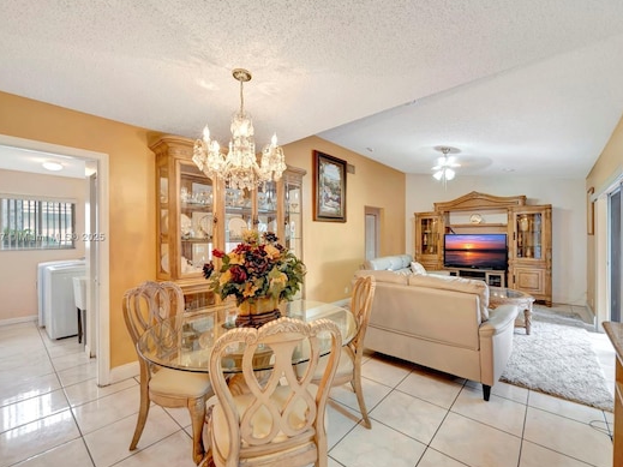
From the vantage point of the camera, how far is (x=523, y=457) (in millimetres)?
1546

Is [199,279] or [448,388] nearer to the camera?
[448,388]

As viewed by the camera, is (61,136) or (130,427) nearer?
(130,427)

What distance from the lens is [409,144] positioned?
13.7 feet

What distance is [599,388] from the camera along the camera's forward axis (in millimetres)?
2145

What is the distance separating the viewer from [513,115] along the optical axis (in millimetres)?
2748

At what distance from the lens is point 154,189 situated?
3.02 metres

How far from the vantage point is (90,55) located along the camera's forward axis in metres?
1.83

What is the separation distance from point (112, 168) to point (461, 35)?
9.96 feet

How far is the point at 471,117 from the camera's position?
290 centimetres

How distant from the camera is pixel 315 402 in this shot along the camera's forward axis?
49.0 inches

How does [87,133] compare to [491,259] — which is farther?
[491,259]

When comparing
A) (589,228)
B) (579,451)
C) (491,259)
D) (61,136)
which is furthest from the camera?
(491,259)

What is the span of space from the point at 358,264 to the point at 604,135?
12.9 feet

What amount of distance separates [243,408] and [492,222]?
19.6ft

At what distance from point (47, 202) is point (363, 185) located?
5461 mm

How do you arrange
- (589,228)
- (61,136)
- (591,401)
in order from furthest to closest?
1. (589,228)
2. (61,136)
3. (591,401)

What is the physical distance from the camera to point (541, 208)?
191 inches

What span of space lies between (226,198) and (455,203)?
4.82 m

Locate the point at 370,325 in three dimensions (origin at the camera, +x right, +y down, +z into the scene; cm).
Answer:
(65, 99, 291)

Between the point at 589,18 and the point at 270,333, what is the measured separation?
223 cm

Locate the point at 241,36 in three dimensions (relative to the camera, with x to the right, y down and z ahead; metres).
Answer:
(-0.38, -1.11, 1.62)

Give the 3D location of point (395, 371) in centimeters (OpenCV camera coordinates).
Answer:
(85, 138, 268)
